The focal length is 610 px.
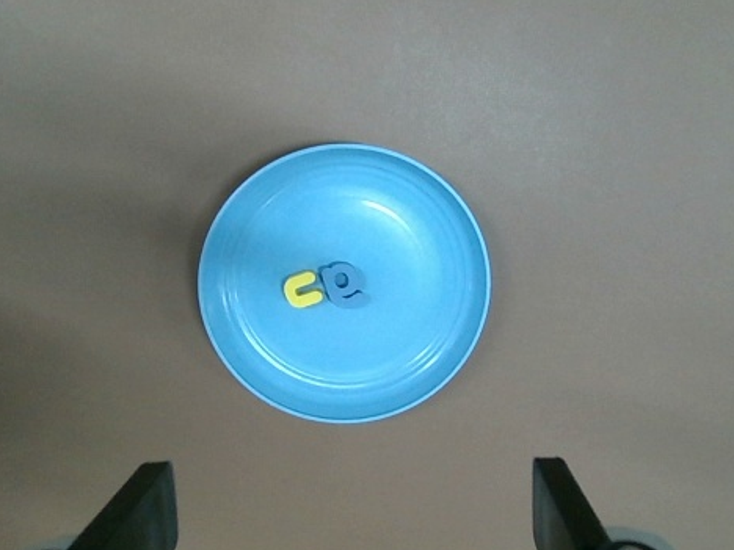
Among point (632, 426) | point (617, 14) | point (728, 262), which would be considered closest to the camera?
point (617, 14)

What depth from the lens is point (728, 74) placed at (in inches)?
16.05

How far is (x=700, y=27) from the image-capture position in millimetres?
399

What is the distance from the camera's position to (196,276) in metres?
0.432

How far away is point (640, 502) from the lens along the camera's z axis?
495 mm

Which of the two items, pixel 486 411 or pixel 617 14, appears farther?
pixel 486 411

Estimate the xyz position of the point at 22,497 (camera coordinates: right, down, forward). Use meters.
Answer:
(-0.258, 0.167, 0.473)

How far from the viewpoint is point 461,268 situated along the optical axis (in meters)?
0.426

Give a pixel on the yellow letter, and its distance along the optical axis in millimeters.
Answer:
(301, 292), 432 millimeters

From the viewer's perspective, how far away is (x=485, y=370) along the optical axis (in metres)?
0.459

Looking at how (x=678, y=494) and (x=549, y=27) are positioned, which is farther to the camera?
(x=678, y=494)

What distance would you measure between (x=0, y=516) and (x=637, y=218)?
1.724 feet

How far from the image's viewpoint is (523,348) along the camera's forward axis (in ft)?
1.493

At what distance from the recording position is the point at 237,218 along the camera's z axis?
1.335ft

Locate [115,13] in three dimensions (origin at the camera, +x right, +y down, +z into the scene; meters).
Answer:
(-0.160, -0.167, 0.385)

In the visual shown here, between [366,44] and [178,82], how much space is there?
0.126 meters

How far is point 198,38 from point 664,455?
1.543ft

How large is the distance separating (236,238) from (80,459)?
21.2 centimetres
